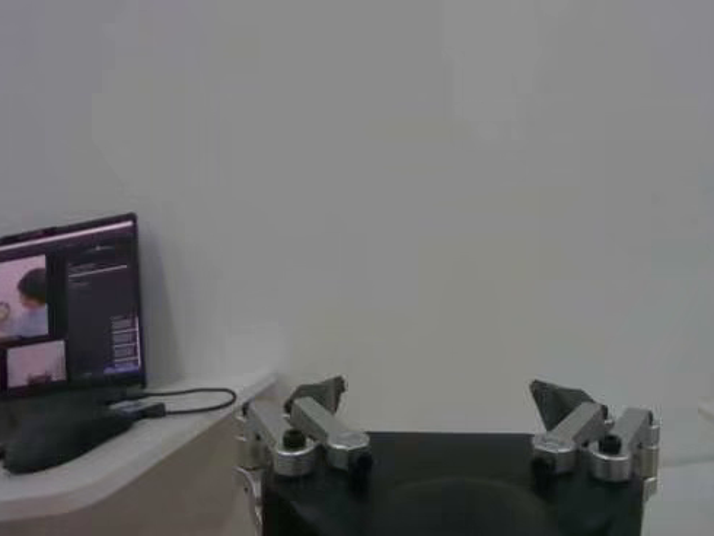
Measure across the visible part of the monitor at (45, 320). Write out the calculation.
True size ≈ 23.5 cm
Edge pixels: (36, 231), (52, 390)
Apparent size = √((52 − 36)² + (390 − 231)²) = 160 px
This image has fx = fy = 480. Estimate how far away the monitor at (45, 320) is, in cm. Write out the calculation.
Depth = focal length × true size / apparent size = 480 × 23.5 / 160 = 70.5 cm
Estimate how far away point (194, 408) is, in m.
0.526
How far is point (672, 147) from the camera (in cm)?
59.9
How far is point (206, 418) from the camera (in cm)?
49.7
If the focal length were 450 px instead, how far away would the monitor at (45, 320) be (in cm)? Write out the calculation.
Depth = focal length × true size / apparent size = 450 × 23.5 / 160 = 66.1 cm
